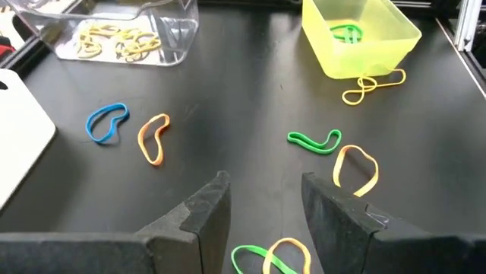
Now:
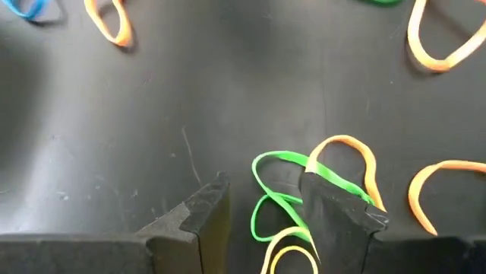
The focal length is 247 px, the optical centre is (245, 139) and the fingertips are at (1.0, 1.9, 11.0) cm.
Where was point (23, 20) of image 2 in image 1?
[94, 142]
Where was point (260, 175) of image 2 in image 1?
[237, 262]
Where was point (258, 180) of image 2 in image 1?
[235, 265]
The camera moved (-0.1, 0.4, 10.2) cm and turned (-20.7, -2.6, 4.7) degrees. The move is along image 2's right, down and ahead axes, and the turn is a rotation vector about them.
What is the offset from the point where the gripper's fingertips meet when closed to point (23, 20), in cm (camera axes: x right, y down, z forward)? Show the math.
Same point in image 1: (94, 142)
Lens distortion: small
With the camera's turn undone = (94, 142) rotated by (20.7, 2.6, -4.7) degrees = (99, 63)
Disparity in x = 99 - 23 = 76 px
Pixels from centre = 99 - 245 = -146 px
Depth = (focal length * move right - pixels from centre * move ahead) / disparity = (247 * (-0.1) - (-146) * 10.2) / 76 = (-24.7 - (-1489.2)) / 76 = 1464.5 / 76 = 19.3 cm
Right of the camera ≈ -17.5 cm
Down from the camera ≈ -9.4 cm
Offset = (right, down, depth) - fingertips = (-17.5, -9.4, 19.3) - (1.0, 1.9, 11.0) = (-18.5, -11.3, 8.3) cm
Between the fingers? no
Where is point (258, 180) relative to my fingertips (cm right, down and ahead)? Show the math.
Same point in image 1: (235, 265)
Lens distortion: small, but the point shifts too little to triangulate reliably
Depth by eye ≈ 14.5 cm
Right of the camera = (x - centre x) * depth / focal length = (258 - 245) * 14.5 / 247 = 0.8 cm
Down from the camera = (y - centre y) * depth / focal length = (180 - 139) * 14.5 / 247 = 2.4 cm
Offset = (right, down, depth) - fingertips = (0.8, 2.4, 14.5) - (1.0, 1.9, 11.0) = (-0.2, 0.5, 3.5) cm
Between the fingers? no
